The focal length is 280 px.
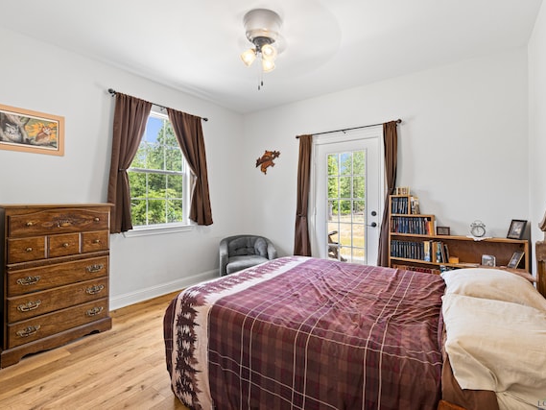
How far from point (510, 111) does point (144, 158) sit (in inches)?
165

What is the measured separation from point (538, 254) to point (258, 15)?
2.60 meters

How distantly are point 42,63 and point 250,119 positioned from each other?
2853 millimetres

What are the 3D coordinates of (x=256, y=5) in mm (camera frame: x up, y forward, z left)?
(1524, 2154, 124)

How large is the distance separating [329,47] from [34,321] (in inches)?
137

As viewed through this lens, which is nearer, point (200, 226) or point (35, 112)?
point (35, 112)

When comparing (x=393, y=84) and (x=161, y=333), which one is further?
(x=393, y=84)

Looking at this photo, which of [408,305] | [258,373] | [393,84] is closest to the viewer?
[258,373]

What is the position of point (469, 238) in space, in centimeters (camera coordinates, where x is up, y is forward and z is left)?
(-35, 294, -206)

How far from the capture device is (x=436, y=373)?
3.49 ft

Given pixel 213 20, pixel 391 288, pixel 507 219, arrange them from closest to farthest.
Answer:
1. pixel 391 288
2. pixel 213 20
3. pixel 507 219

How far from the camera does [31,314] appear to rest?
2311mm

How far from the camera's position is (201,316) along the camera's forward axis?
1.66 metres

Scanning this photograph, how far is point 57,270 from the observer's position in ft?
8.06

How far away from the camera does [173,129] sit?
3842mm

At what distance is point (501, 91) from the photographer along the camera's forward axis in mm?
2916

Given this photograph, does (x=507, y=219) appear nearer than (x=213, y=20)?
No

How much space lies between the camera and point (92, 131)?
10.2ft

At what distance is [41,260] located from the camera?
2.37 m

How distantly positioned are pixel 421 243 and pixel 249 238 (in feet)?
8.17

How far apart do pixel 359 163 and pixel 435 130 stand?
3.15 ft

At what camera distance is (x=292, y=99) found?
4.30m

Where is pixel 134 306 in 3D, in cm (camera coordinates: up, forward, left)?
(-122, 338, 166)
